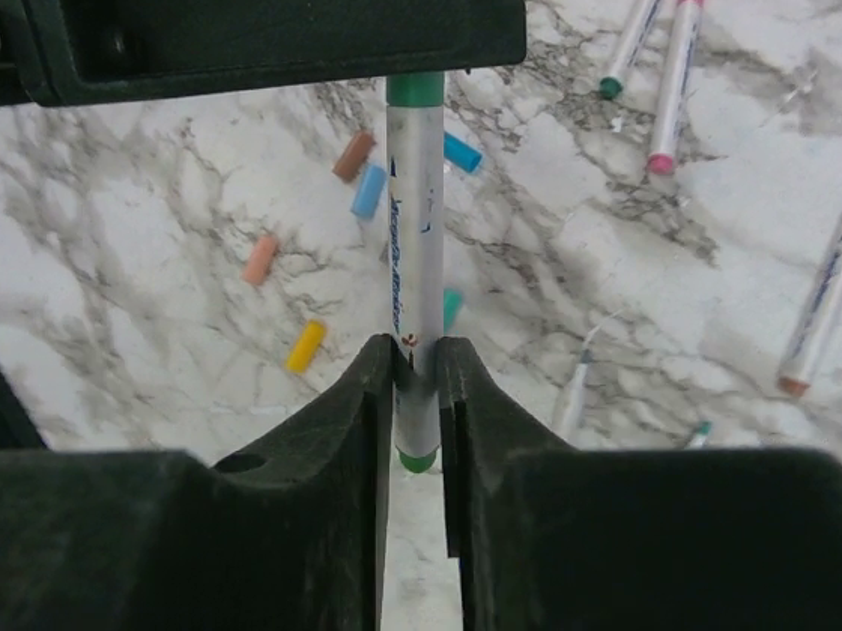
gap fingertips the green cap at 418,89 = 2.4 in
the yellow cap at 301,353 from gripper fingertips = 8.4 in
